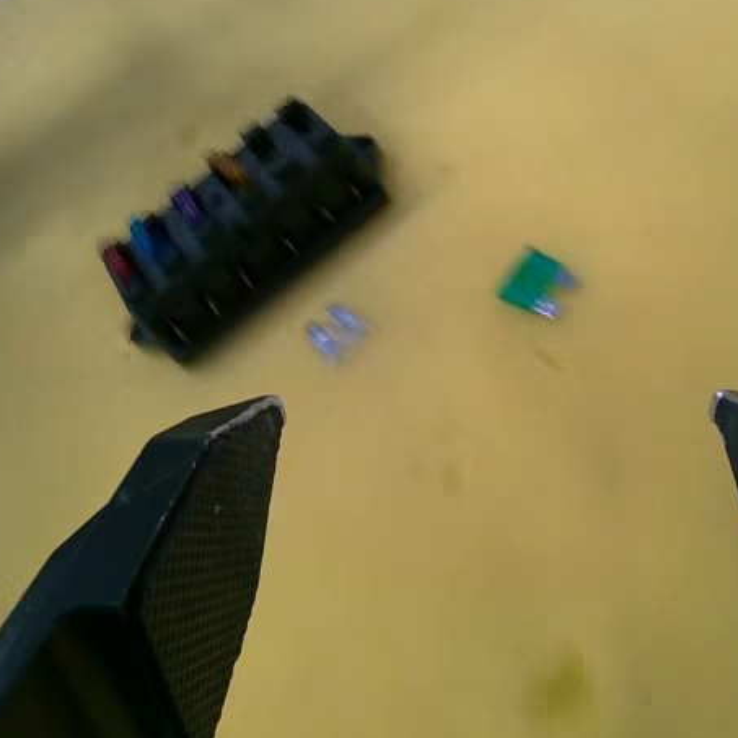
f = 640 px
Q1. Give the true size of the black fuse box at (274, 202) along its longest axis. A rough figure will do. Write numbers in words.
A1. nine centimetres

Q2. How wide do my fingers need to spread to hold the black fuse box at (274, 202)? A rough figure will do. Write numbers in words.
A2. four centimetres

